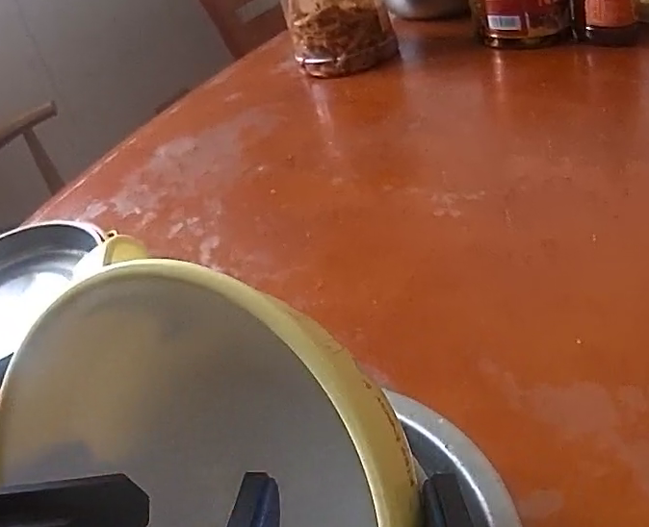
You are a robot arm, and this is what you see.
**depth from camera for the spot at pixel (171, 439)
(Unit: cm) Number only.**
15.1

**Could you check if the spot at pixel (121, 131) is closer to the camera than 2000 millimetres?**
Yes

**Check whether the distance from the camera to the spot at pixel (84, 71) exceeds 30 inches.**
Yes

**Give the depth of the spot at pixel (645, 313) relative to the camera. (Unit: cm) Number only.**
23.3

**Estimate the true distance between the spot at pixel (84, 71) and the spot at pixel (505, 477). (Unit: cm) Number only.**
128.5

